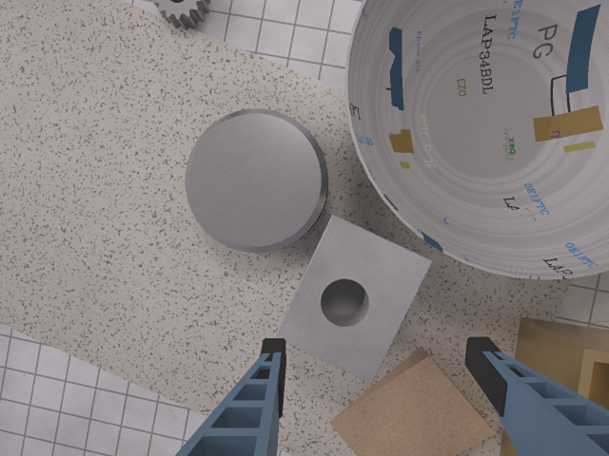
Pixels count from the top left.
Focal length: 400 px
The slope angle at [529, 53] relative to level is 40°.
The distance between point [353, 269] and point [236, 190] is 88 millimeters.
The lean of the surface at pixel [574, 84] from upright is 50°.
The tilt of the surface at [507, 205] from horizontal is 42°.
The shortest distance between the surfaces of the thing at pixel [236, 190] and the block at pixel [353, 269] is 6 millimeters.
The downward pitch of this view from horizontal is 86°.
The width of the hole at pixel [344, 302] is 22 millimeters.
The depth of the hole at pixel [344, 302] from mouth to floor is 23 millimeters.
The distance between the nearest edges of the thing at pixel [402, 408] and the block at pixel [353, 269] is 31 millimeters.
